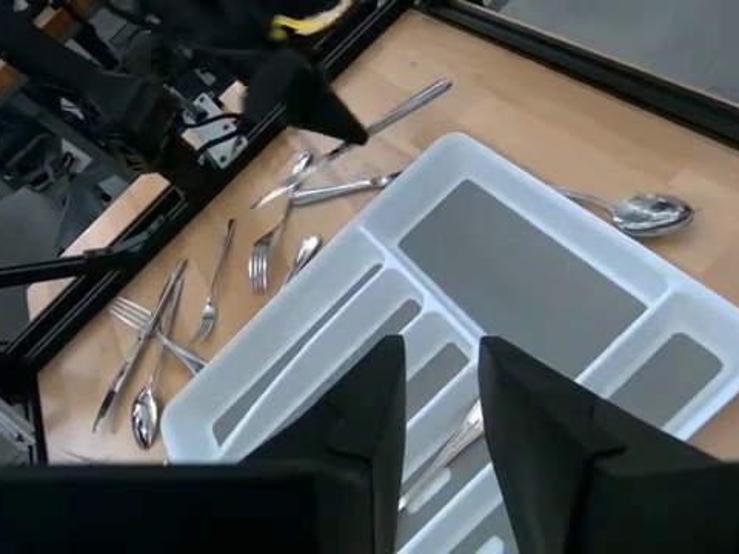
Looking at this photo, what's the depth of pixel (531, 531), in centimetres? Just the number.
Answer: 8
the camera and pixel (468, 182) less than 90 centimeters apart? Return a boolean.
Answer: True
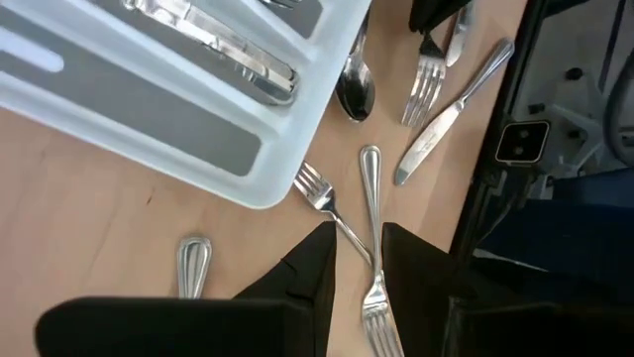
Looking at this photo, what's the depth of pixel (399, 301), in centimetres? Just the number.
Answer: 8
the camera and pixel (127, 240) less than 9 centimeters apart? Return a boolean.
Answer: False
